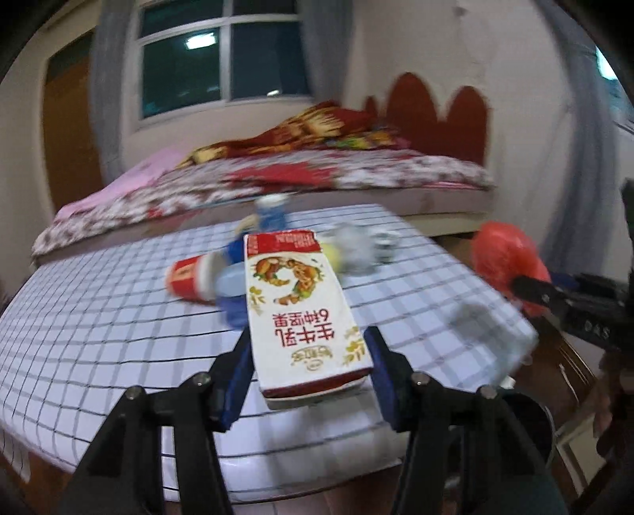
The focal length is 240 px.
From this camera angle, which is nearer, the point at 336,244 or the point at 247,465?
the point at 247,465

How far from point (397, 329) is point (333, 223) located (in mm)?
323

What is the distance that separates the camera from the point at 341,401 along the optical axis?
0.19 meters

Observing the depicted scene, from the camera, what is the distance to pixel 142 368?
0.21 m

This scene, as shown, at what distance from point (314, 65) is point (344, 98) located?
40.3 cm

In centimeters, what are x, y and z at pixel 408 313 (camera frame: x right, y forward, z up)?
(12.3, 27.8, -5.4)

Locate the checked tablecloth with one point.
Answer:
[99,337]

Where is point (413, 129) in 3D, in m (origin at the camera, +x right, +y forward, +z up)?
(0.653, 1.231, 0.881)

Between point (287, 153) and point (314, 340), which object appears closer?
point (314, 340)

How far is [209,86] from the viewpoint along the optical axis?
1.47 m

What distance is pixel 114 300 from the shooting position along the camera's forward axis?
12.34 inches

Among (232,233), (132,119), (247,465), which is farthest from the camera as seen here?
(132,119)

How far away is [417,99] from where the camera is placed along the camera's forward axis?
110.3 cm

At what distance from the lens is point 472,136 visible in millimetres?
834

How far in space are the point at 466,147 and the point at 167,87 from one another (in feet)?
7.36

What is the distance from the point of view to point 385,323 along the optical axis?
0.27 meters

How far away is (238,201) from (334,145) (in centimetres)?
98.8

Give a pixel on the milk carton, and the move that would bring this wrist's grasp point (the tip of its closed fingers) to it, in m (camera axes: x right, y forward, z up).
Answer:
(301, 313), offset (-0.003, -0.013, 0.013)

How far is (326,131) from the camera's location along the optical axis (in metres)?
1.30
